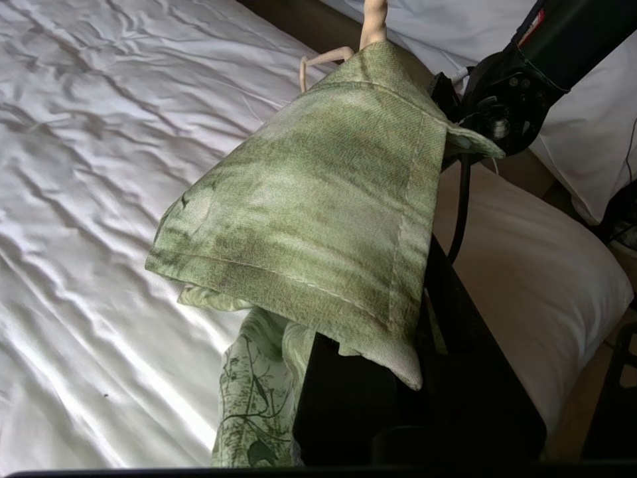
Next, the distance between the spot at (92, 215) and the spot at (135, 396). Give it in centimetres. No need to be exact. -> distance from the spot at (92, 215) to the spot at (135, 396) is roughly 23 centimetres
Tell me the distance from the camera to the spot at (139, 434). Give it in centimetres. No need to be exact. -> The z-distance from the camera to the spot at (139, 434) is 38 centimetres.
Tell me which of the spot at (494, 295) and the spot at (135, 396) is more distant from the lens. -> Comparing the spot at (494, 295) with the spot at (135, 396), the object at greater depth is the spot at (494, 295).
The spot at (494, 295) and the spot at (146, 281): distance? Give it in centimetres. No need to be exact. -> The Euclidean distance from the spot at (494, 295) to the spot at (146, 281) measures 40 centimetres.
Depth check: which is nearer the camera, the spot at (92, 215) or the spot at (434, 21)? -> In the comparison between the spot at (92, 215) and the spot at (434, 21), the closer to the camera is the spot at (92, 215).
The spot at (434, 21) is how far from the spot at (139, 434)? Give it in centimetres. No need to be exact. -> Going straight from the spot at (139, 434) to the spot at (434, 21) covers 109 centimetres.
